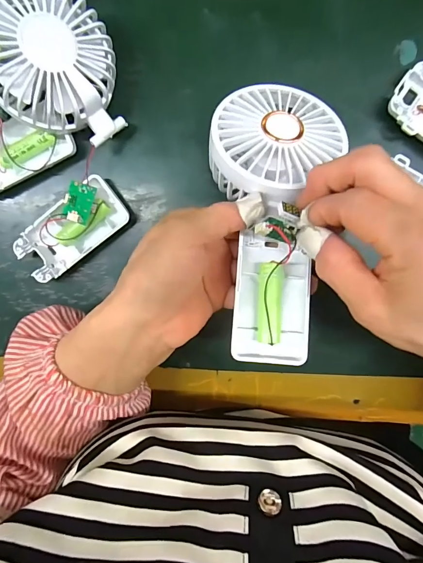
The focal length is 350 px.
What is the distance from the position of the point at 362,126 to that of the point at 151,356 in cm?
23.3

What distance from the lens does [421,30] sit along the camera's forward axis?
0.26m

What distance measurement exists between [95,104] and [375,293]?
223mm

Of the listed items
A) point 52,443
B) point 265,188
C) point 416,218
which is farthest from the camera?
point 52,443

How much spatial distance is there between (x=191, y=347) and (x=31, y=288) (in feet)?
0.48

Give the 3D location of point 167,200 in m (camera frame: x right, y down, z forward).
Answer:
(-0.036, -0.066, 0.284)

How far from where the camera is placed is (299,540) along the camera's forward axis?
174mm

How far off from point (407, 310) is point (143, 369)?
146 millimetres

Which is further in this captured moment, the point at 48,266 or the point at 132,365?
the point at 48,266

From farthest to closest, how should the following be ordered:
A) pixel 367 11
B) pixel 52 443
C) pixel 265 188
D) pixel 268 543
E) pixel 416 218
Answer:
pixel 367 11 → pixel 52 443 → pixel 265 188 → pixel 268 543 → pixel 416 218

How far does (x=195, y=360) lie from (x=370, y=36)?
0.941 feet

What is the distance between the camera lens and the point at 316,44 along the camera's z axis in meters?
0.26

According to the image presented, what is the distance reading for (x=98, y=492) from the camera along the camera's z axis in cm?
18.5

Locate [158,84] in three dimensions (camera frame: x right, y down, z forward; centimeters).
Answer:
(-4.1, -15.3, 27.3)

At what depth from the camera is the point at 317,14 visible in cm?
26.0

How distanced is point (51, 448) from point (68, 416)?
37 millimetres

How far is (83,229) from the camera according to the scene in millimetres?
274

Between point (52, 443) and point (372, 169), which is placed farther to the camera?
point (52, 443)

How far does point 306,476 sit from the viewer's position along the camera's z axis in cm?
19.5

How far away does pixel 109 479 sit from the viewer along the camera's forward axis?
7.44 inches

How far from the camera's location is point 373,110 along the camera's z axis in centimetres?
26.9

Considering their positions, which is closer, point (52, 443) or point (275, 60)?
point (52, 443)

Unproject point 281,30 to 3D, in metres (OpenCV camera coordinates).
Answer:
(0.053, -0.189, 0.264)
